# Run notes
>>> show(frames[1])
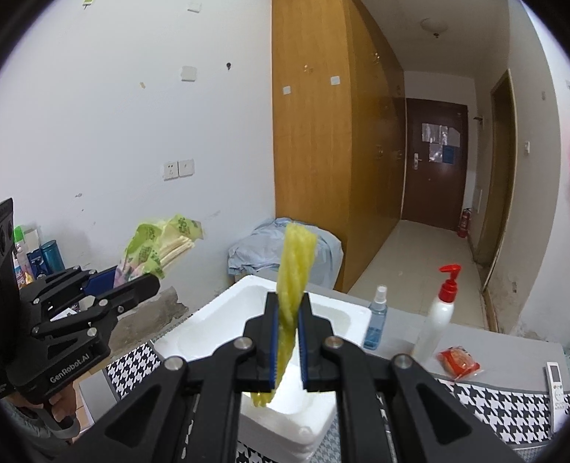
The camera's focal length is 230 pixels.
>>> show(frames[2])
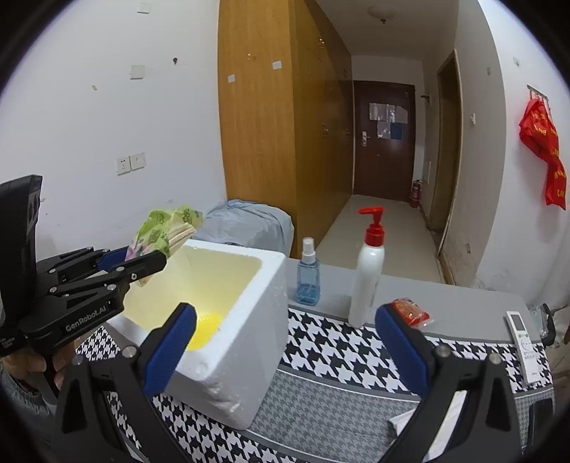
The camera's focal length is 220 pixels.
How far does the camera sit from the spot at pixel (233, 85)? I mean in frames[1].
around 1145 millimeters
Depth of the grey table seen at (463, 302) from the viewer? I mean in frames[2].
around 339 millimeters
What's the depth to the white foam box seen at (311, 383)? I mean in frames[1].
around 62 millimeters
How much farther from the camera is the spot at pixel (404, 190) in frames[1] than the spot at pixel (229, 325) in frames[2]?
3145 millimeters
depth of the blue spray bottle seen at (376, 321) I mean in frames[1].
around 343 millimeters
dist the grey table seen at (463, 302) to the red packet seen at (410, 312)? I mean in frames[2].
around 167 millimeters
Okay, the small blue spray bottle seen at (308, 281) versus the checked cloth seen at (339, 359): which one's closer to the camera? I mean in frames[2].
the checked cloth
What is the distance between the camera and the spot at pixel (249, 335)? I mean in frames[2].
around 173 millimeters
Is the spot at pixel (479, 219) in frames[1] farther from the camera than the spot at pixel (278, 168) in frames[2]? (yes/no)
yes
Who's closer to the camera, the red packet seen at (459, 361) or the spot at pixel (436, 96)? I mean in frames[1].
the red packet seen at (459, 361)
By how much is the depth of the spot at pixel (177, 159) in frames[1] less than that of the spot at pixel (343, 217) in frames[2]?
1737 millimeters
